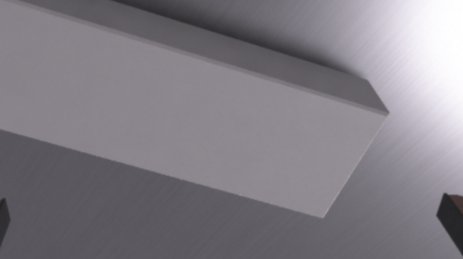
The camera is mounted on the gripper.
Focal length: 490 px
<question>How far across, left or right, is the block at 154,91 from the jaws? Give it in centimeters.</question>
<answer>1.6 cm to the left.</answer>
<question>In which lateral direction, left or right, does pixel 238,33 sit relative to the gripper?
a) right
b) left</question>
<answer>a</answer>
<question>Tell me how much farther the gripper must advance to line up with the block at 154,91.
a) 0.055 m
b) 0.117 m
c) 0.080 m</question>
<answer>a</answer>
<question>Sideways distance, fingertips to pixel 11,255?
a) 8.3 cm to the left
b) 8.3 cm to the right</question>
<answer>a</answer>
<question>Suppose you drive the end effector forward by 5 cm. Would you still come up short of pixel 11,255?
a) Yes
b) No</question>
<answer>a</answer>
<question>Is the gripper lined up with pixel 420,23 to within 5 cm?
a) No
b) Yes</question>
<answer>a</answer>
